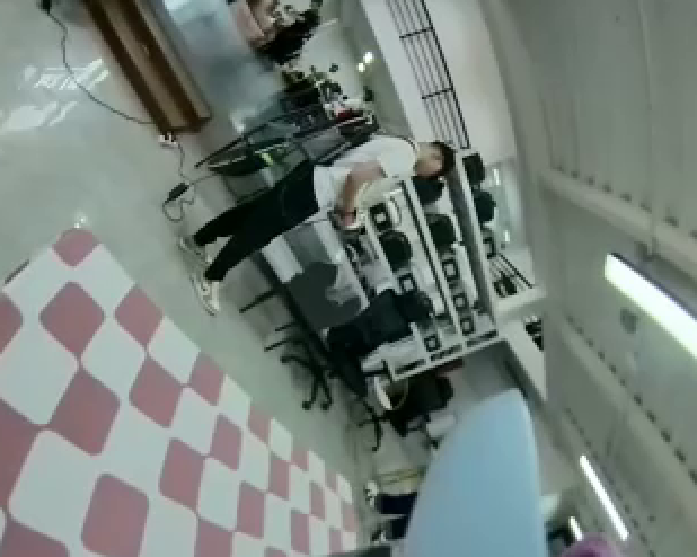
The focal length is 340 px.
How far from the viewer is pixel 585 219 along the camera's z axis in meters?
2.823

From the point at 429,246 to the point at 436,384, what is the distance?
1.549 metres

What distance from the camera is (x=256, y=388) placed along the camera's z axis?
200.3cm

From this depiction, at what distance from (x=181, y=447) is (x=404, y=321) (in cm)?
255.2

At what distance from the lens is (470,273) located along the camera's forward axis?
3.197m

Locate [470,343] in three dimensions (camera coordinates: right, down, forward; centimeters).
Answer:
(131.9, 67.2, 350.3)

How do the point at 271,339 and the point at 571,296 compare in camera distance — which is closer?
the point at 271,339

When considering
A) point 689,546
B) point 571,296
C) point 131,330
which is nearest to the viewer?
point 131,330

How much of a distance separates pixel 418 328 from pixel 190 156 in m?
2.501

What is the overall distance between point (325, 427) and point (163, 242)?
1800 millimetres

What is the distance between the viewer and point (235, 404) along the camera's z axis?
555 millimetres

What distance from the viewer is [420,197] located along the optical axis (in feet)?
9.165

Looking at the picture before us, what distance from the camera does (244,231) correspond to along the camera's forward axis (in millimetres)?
1922

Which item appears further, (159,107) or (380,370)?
(380,370)

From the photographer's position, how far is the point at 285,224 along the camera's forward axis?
187.5 centimetres

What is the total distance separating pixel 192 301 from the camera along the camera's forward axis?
1.874 meters

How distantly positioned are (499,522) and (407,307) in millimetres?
2859

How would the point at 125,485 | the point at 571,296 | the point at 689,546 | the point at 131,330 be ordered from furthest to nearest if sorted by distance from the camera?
1. the point at 571,296
2. the point at 689,546
3. the point at 131,330
4. the point at 125,485

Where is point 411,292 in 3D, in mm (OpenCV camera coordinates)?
(542, 106, 2950)

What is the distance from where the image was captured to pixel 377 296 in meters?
2.712

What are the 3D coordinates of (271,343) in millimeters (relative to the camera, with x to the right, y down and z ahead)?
(-567, 460, 2472)

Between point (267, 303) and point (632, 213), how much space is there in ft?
9.248
